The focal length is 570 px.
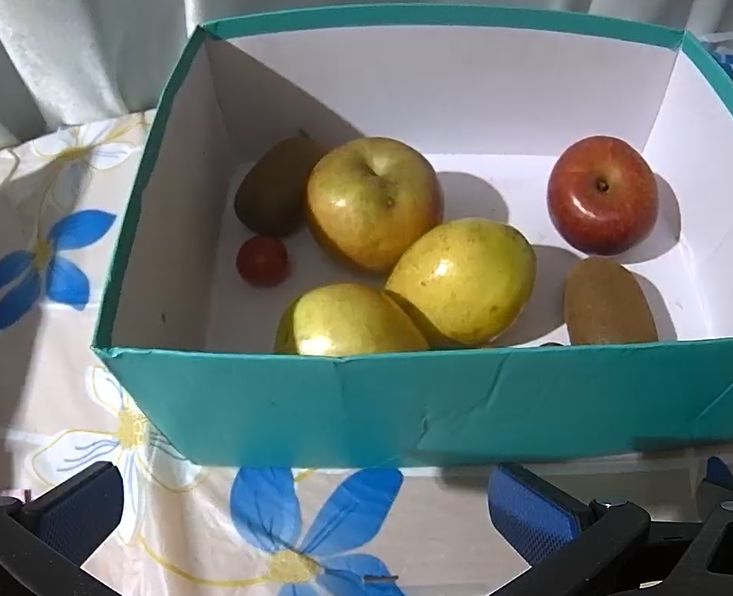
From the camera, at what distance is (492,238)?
0.810 feet

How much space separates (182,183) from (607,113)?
25.9 cm

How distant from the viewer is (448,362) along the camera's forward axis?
164 mm

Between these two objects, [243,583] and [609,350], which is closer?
[609,350]

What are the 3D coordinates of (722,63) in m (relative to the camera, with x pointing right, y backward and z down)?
(0.352, -0.446, -0.229)

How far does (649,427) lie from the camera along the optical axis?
0.220 meters

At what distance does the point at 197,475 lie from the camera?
0.250m

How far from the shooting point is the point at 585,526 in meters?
0.094

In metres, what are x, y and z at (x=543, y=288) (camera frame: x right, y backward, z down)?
(0.097, -0.304, -0.006)

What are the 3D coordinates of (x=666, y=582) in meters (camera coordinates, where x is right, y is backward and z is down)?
(0.044, -0.066, 0.039)

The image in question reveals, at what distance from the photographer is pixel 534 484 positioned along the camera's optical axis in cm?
12.1

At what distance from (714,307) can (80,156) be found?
1.432ft

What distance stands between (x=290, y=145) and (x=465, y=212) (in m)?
0.109

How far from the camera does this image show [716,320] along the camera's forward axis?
283 millimetres

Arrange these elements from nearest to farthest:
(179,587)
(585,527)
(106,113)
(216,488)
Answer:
(585,527) → (179,587) → (216,488) → (106,113)

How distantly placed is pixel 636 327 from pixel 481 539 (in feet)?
0.399

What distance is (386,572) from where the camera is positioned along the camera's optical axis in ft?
0.741

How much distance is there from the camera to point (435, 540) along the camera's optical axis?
23.4cm

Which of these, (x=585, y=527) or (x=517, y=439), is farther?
(x=517, y=439)

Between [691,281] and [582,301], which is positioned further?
[691,281]

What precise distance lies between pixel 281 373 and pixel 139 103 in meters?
0.326

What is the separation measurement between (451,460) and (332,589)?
7.6 cm

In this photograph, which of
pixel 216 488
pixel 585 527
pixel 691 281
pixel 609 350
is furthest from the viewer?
pixel 691 281
